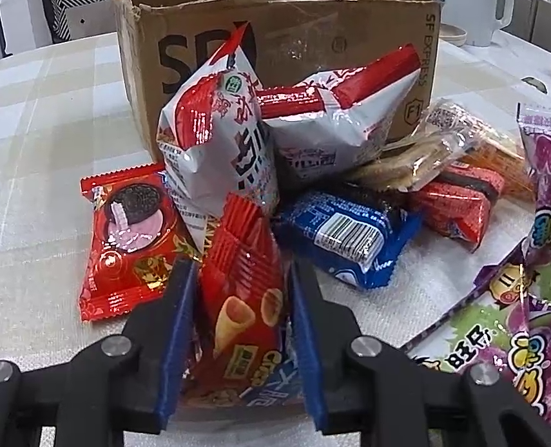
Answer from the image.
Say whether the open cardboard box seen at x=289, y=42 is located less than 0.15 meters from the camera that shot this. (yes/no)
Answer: No.
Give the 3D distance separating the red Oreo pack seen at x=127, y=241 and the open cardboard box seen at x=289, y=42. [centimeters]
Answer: Approximately 13.3 centimeters.
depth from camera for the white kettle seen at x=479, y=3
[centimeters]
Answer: Roughly 76.4 centimeters.
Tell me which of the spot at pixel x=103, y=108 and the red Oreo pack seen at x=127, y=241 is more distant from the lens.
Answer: It's the spot at pixel x=103, y=108.
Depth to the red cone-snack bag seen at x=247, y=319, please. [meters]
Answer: It's 0.107 meters away.
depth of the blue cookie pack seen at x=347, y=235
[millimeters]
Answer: About 178 millimeters from the camera.
